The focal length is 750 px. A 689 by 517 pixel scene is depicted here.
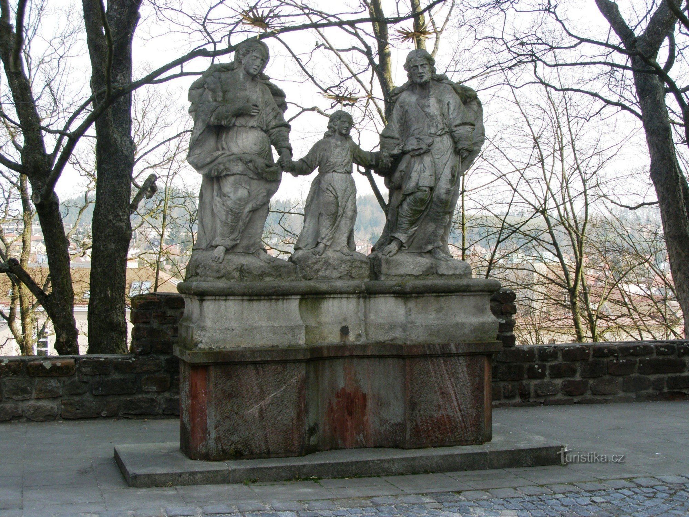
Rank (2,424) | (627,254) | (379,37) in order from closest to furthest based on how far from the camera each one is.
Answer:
(2,424)
(379,37)
(627,254)

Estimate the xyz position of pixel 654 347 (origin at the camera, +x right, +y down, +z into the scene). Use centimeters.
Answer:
(356, 103, 861)

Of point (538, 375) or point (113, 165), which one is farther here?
point (113, 165)

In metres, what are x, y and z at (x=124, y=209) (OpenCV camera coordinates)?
(-3.13, -0.70, 10.70)

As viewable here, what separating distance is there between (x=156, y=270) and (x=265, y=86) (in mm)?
12083

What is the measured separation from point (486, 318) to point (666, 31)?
7.57m

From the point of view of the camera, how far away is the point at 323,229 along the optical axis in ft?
18.7

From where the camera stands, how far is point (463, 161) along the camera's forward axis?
615 centimetres

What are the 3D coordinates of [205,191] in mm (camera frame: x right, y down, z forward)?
(-1035, -496, 5582)

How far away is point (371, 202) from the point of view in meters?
41.0

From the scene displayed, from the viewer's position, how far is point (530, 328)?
56.7ft

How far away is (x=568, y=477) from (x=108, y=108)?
311 inches

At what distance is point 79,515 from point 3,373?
3495mm

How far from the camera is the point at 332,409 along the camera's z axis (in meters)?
5.61

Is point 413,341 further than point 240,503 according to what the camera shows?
Yes

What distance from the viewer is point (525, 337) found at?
20625mm

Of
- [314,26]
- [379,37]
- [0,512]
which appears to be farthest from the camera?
[379,37]

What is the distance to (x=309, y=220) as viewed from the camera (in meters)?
5.83

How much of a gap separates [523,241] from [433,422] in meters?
11.9

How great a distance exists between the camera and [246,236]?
5.55 metres

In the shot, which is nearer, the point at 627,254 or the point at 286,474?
the point at 286,474

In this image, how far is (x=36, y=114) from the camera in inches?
423

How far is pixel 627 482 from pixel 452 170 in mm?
2613
